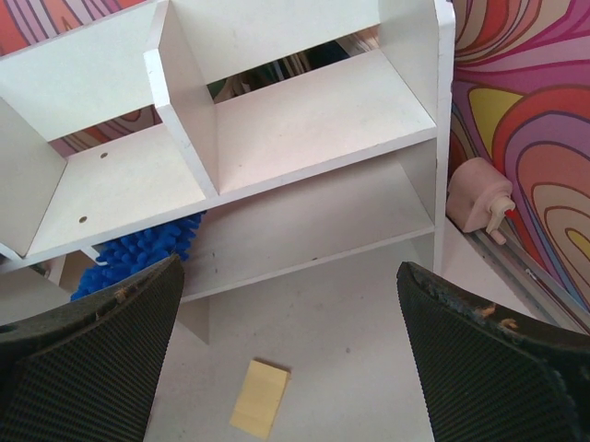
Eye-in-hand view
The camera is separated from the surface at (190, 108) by 11.2 inches.
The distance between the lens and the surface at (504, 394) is 3.0 inches.
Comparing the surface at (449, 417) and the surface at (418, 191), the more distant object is the surface at (418, 191).
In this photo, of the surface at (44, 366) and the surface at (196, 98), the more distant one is the surface at (196, 98).
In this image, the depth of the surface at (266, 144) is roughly 12.9 inches.
